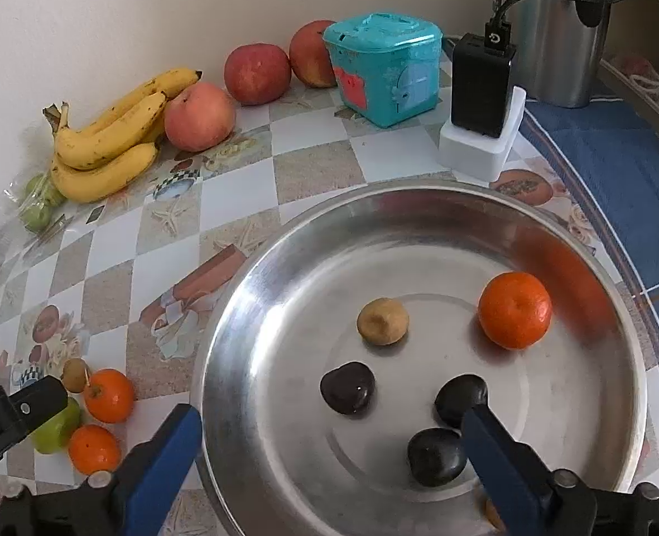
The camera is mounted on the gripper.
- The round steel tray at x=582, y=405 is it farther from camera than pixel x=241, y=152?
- Nope
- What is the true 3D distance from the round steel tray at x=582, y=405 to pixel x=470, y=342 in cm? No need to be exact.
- Somewhere around 8 cm.
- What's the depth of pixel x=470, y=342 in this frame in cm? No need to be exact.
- About 17 cm from the camera.
